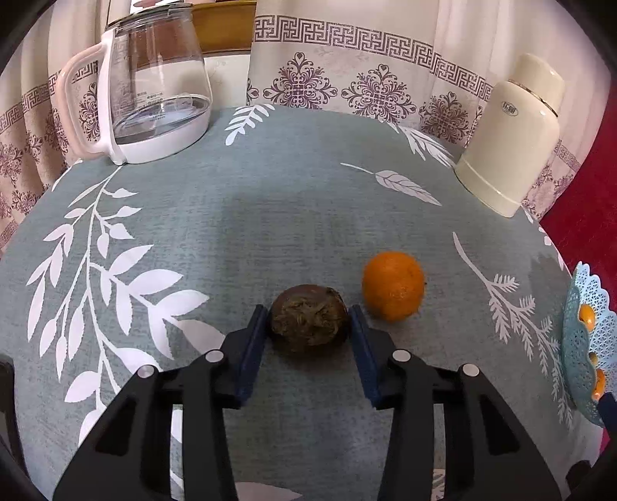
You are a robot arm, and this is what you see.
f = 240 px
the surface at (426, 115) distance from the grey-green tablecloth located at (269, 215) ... 48.5 cm
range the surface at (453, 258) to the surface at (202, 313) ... 19.1 cm
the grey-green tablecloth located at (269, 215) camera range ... 17.4 cm
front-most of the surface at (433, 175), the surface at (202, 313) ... The surface at (202, 313)
